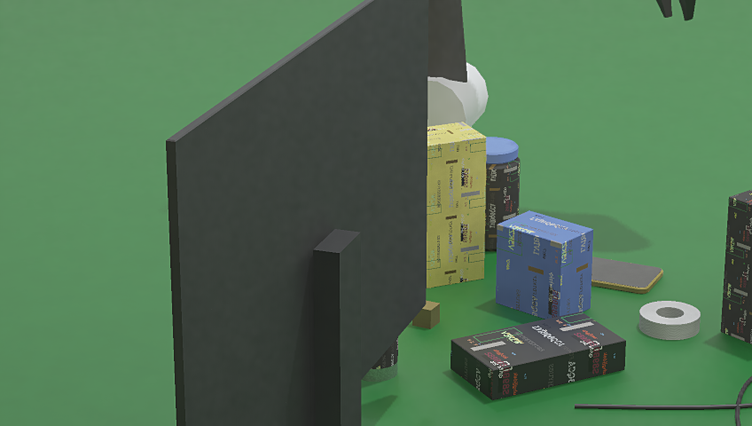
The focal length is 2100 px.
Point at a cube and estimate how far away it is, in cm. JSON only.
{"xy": [427, 316], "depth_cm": 240.1}
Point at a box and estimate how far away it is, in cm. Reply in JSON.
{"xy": [537, 355], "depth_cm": 225.0}
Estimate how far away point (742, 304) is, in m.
2.360
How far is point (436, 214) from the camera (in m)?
2.490
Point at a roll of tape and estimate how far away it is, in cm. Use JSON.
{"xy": [669, 320], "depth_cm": 237.9}
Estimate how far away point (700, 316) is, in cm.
239.5
